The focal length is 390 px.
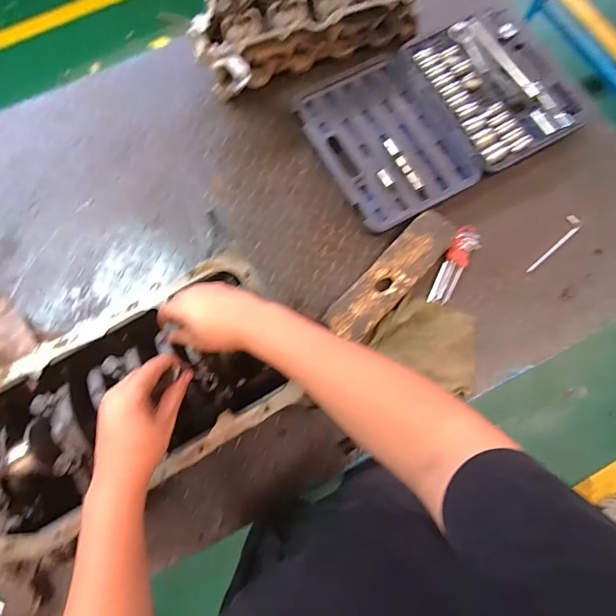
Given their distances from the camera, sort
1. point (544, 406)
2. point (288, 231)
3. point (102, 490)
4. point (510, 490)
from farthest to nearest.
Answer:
point (544, 406) > point (288, 231) > point (102, 490) > point (510, 490)

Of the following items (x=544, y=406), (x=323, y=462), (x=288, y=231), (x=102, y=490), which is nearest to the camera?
(x=102, y=490)

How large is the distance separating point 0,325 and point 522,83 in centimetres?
121.6

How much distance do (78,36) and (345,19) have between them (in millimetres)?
1885

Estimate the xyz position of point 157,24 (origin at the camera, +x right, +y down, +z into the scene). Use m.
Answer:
(-0.769, -1.447, 1.967)

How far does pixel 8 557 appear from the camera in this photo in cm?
44.7

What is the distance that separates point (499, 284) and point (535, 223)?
184 mm

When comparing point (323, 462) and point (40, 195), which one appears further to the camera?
point (40, 195)

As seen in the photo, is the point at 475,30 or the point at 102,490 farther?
the point at 475,30

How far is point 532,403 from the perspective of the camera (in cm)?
140.5

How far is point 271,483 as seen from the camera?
2.392 ft

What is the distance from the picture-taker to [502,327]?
77.5 centimetres

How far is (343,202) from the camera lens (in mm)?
850

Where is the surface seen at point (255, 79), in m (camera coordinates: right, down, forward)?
(-0.120, -0.527, 0.886)

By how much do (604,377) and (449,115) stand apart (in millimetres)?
1230

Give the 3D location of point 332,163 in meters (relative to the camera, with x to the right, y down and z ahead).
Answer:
(0.053, -0.311, 0.828)

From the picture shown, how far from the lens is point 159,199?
0.86 meters

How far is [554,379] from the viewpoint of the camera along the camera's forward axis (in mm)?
1432

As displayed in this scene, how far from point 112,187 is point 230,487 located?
68.9 centimetres

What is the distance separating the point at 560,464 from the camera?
1412mm

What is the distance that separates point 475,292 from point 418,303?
5.07 inches

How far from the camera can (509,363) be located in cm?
77.3

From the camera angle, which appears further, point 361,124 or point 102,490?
point 361,124
